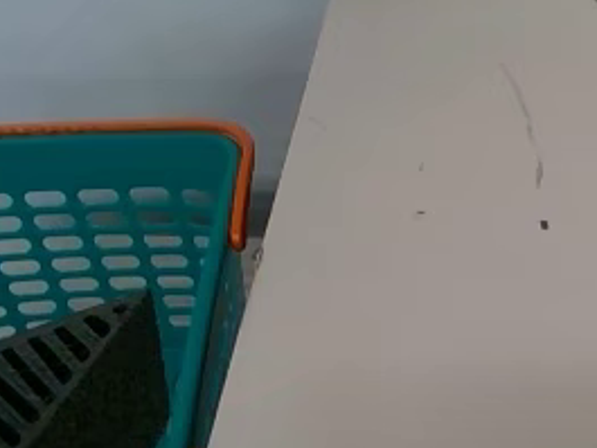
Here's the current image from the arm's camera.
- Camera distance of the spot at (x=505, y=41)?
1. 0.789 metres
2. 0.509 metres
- 2
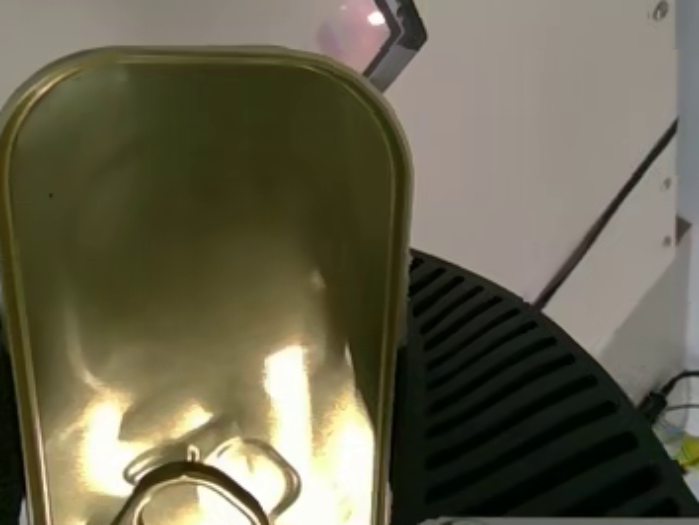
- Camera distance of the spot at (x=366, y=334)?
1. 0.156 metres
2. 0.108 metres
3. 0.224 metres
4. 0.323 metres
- 2
